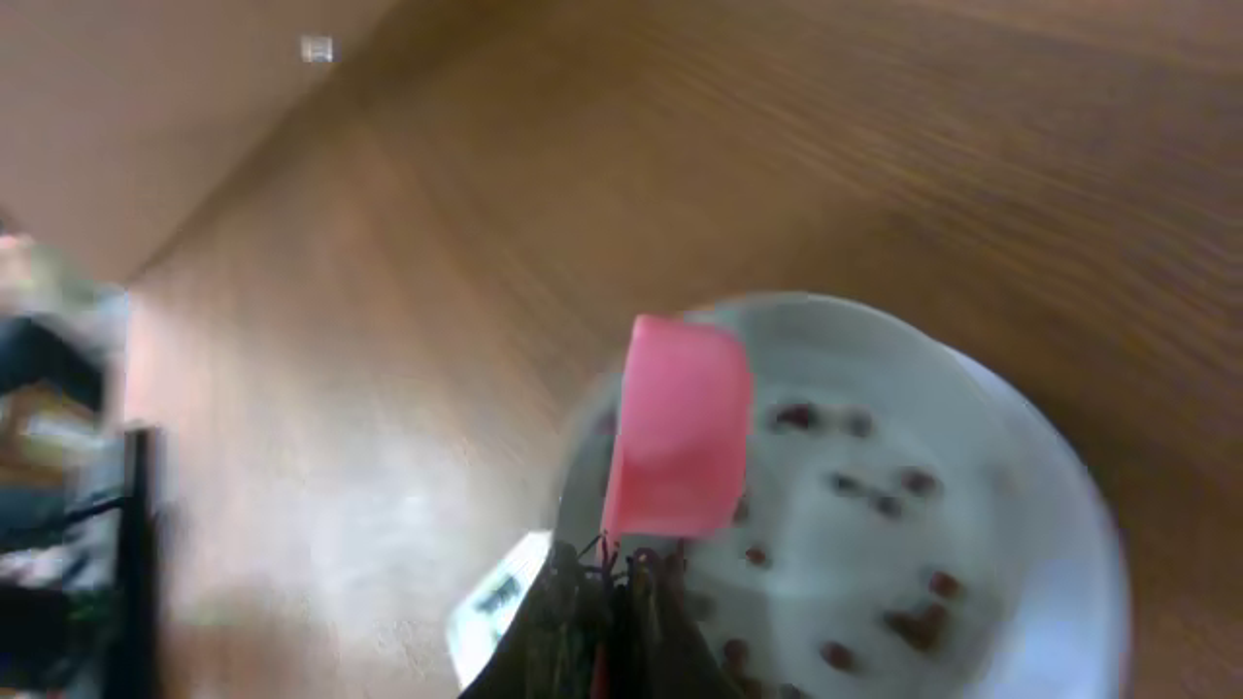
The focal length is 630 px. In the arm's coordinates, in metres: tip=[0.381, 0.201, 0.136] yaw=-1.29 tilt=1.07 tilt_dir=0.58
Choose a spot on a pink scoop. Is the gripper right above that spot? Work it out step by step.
Pink scoop: pixel (684, 416)
Where the gripper would land: (797, 656)
Gap right in the image ≈ 0.011 m (measured parallel to the ground, though from here the point appears left of the landing spot)
Gap up in the image ≈ 0.025 m
Image right, in the arm's axes = (cos(yaw), sin(yaw)) = (cos(-1.29), sin(-1.29)) = (0.277, -0.961)
Image up, in the arm's axes = (-sin(yaw), cos(yaw)) = (0.961, 0.277)
Move = gap right * image right + gap up * image up = 0.011 * (0.277, -0.961) + 0.025 * (0.961, 0.277) = (0.027, -0.004) m
New position = tip + move = (0.381, 0.201) + (0.027, -0.004) = (0.408, 0.197) m
Distance to move = sqrt(0.027^2 + (-0.004)^2) = 0.027 m
Lined up (within 0.02 m)? 0.027 >= 0.02, so no
